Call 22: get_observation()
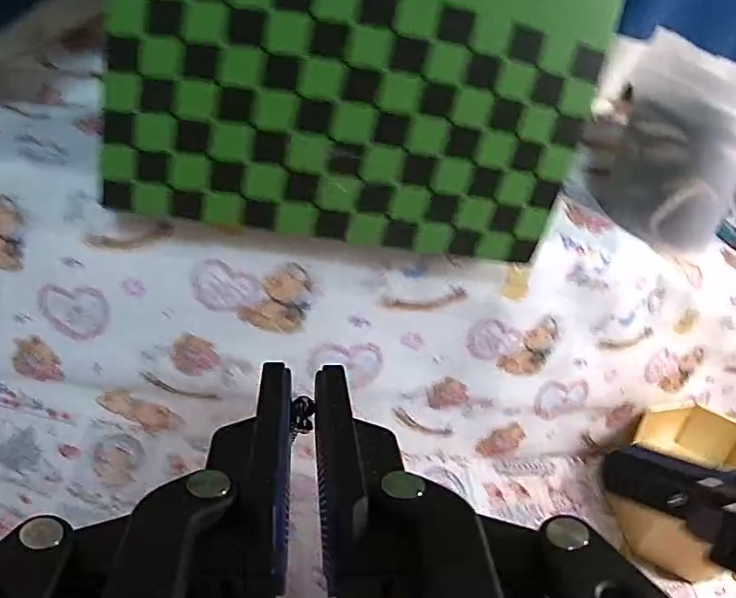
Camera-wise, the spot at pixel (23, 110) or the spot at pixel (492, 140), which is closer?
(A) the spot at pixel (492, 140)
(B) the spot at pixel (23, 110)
(A)
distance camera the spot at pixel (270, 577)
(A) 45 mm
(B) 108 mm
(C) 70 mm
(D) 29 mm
(C)
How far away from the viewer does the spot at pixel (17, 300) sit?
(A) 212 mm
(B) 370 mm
(A)
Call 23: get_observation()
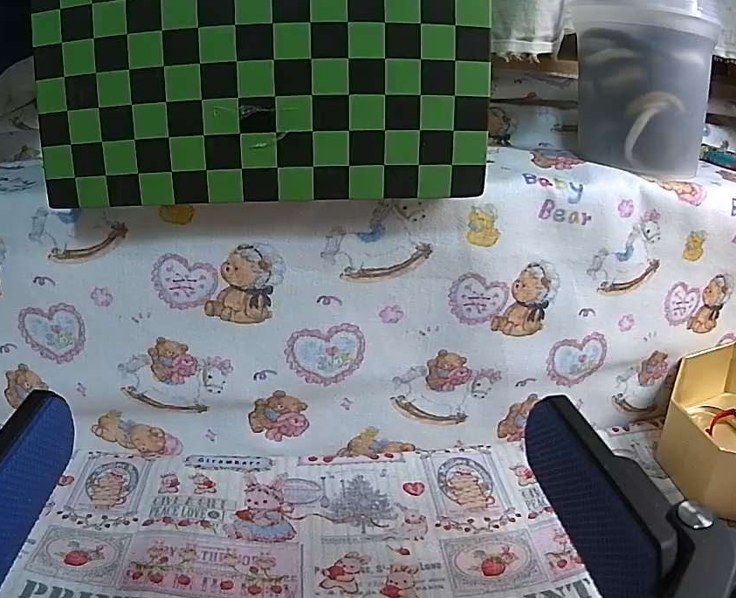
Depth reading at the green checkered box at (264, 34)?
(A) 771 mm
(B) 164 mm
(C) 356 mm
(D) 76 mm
(B)
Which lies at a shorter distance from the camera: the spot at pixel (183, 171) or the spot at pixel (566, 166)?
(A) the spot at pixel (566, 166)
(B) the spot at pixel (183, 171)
(B)
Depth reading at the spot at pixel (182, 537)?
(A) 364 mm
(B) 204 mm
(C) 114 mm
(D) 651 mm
(B)
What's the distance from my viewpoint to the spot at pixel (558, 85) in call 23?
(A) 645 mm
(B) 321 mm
(B)
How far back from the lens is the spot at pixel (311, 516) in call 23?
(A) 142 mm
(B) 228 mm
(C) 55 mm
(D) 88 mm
(B)
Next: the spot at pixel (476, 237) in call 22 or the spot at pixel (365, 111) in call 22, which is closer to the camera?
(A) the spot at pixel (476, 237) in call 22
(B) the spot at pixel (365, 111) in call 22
(B)
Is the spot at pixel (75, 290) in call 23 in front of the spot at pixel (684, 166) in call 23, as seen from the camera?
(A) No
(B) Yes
(B)
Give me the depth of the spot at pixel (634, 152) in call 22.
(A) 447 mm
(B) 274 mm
(B)
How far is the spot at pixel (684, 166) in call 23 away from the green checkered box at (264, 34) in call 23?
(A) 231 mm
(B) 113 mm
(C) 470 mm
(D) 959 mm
(A)
